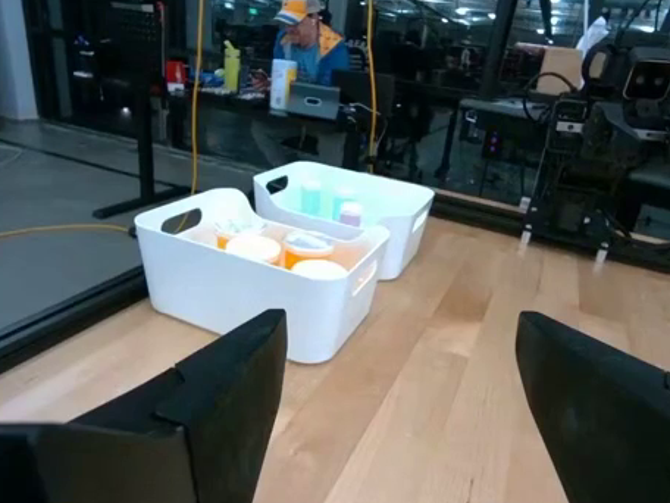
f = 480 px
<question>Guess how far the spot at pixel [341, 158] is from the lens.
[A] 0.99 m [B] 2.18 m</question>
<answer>[B]</answer>
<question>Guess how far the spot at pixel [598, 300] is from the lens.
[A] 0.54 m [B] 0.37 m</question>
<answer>[A]</answer>
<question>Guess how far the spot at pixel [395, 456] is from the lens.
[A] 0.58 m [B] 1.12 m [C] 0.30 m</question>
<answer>[C]</answer>
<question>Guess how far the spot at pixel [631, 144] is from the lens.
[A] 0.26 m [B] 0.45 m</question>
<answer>[B]</answer>
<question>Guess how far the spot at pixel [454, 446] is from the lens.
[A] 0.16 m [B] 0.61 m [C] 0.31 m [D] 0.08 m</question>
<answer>[C]</answer>
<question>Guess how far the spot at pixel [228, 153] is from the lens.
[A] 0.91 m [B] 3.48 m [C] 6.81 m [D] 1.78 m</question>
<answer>[B]</answer>
